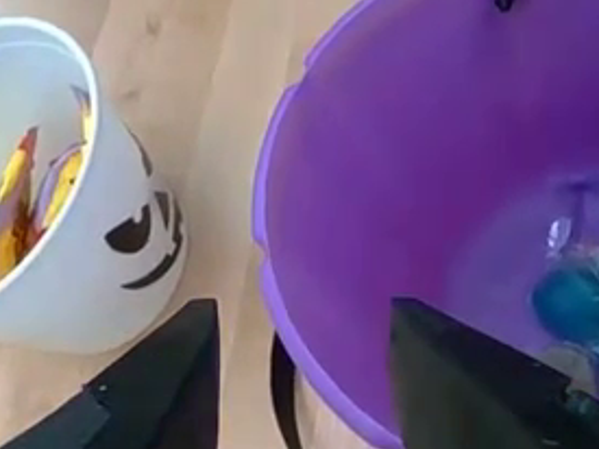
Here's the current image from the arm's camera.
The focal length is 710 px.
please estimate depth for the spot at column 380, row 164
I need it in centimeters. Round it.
26 cm

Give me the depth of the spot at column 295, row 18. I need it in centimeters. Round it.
41 cm

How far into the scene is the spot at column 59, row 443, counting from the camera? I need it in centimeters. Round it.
6 cm

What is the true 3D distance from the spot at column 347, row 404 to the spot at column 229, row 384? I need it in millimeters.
167 mm

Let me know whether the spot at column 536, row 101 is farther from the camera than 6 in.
yes

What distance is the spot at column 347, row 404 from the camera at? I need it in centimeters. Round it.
18 cm

